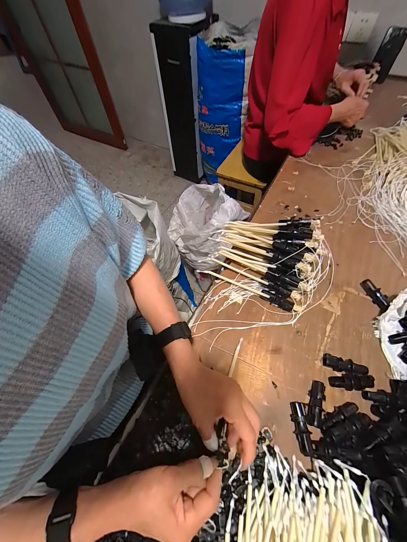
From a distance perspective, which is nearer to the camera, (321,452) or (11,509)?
(11,509)

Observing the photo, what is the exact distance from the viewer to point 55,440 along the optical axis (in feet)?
0.692

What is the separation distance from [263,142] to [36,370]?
95.3 centimetres

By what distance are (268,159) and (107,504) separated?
102.1cm

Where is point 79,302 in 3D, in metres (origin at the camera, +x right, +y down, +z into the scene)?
(-0.117, 0.030, 0.204)

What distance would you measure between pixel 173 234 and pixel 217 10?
3.321 ft

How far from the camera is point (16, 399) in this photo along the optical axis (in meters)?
0.171

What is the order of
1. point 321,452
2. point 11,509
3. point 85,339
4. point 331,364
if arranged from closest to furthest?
point 85,339, point 11,509, point 321,452, point 331,364

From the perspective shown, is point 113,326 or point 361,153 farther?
point 361,153

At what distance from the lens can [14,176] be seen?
0.162m

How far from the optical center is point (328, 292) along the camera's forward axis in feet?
1.498

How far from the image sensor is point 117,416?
337 mm

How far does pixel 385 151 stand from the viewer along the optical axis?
66.5cm

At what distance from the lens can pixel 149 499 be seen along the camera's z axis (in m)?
0.223

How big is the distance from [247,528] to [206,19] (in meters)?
1.487

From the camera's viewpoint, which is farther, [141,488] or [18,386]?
[141,488]

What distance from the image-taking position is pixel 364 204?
0.574 metres

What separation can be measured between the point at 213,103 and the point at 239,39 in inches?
13.64

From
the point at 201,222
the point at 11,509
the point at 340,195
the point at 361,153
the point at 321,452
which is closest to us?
the point at 11,509

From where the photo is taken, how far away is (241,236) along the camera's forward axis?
50.6 centimetres

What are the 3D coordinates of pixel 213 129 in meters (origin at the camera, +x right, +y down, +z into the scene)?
(0.054, -0.734, 1.123)

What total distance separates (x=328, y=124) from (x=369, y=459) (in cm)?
84.3

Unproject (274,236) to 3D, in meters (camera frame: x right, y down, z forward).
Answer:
(0.156, -0.076, 0.473)
